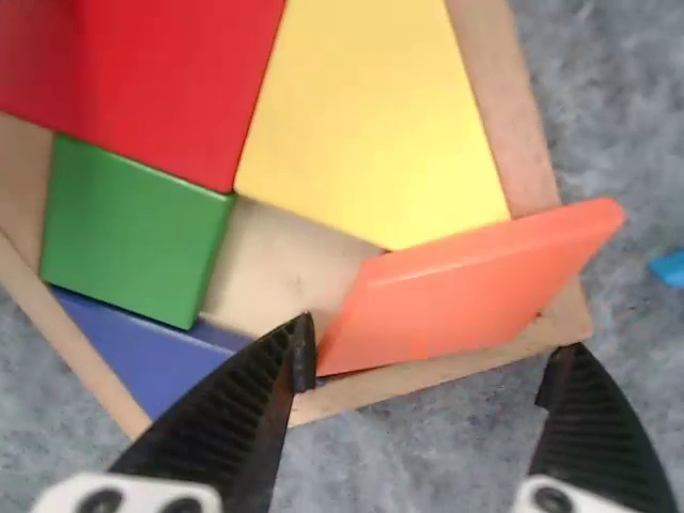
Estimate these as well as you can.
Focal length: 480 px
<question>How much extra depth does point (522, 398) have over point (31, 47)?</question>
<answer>38 mm.</answer>
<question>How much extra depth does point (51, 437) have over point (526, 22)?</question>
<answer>55 mm.</answer>
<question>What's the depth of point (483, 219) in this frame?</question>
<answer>Point (483, 219) sits about 107 mm away.</answer>
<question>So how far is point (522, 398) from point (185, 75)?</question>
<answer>It's about 119 mm.</answer>
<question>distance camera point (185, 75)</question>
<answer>Its depth is about 99 mm.</answer>
